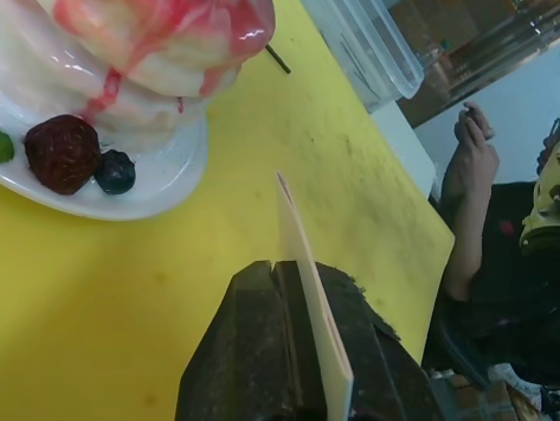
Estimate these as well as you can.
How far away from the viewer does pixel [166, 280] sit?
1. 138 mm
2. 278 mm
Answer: 1. 138 mm
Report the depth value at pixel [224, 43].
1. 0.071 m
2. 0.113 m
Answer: 2. 0.113 m
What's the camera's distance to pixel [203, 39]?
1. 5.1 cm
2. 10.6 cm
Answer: 2. 10.6 cm
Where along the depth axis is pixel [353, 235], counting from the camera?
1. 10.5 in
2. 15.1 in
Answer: 1. 10.5 in
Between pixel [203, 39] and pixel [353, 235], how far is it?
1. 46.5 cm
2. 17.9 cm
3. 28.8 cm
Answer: 2. 17.9 cm
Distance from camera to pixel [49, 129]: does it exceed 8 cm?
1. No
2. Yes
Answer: 2. Yes
